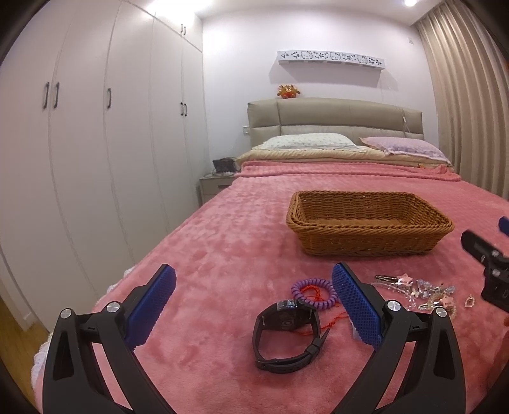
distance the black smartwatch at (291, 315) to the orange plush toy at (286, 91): 1977 millimetres
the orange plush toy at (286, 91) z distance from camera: 1654 millimetres
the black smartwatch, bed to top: 34 millimetres
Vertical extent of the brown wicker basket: 61 millimetres
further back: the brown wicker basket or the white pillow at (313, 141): the white pillow
